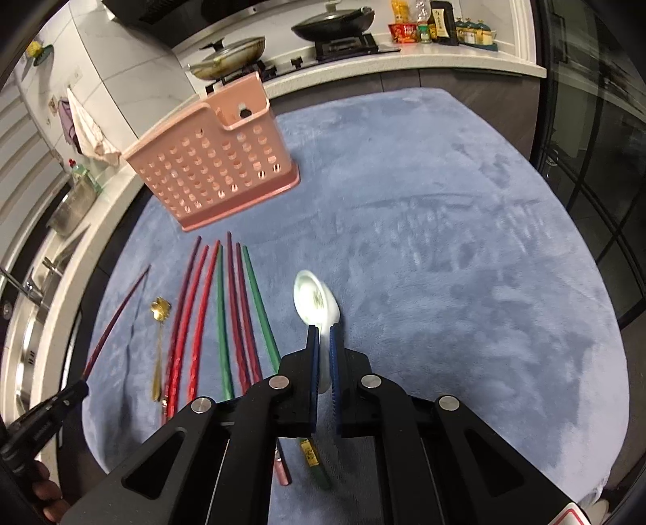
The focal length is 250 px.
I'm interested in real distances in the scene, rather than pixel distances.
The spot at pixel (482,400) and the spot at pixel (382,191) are 0.218 metres apart.
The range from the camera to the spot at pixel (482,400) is 0.125 metres.
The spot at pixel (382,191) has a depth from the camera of 0.254 metres.
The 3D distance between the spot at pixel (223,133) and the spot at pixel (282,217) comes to 0.117 metres.
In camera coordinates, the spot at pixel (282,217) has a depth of 0.276 metres.
